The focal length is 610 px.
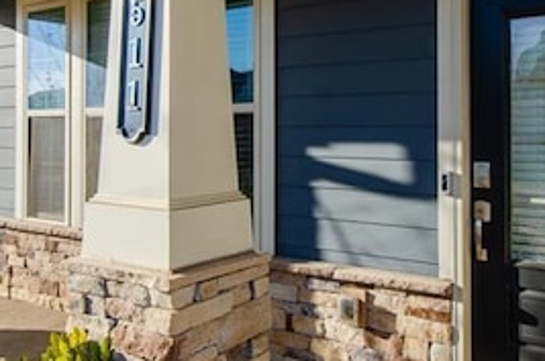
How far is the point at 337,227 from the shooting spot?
3.36m

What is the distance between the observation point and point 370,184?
3211mm

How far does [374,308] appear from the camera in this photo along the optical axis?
3.19 metres

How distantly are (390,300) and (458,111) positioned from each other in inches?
39.7

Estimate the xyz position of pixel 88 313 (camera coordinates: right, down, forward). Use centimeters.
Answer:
(-60, 43, 210)

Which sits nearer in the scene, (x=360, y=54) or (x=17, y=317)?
(x=360, y=54)

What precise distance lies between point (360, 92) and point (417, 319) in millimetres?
1170

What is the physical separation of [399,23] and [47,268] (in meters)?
3.41

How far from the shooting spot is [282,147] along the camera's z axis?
3550 mm

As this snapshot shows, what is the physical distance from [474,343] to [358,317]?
0.57m

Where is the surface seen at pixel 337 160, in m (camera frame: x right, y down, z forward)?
(0.36, -0.12, 3.32)

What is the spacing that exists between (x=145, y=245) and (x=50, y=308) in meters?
3.36

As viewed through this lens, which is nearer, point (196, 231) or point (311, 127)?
point (196, 231)

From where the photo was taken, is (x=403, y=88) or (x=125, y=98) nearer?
(x=125, y=98)

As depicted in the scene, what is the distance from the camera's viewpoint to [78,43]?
464 cm

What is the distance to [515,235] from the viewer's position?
2874 mm

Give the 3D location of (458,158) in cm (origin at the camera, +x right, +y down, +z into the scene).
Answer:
(89, -11, 290)

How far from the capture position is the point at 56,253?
4898 mm

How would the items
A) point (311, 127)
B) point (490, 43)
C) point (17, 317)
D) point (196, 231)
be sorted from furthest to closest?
point (17, 317) > point (311, 127) > point (490, 43) > point (196, 231)

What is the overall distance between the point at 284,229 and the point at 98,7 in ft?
7.67

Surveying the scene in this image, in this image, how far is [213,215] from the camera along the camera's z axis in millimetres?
2067

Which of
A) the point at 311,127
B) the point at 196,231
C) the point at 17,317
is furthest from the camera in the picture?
the point at 17,317

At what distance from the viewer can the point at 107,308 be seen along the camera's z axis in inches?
80.7
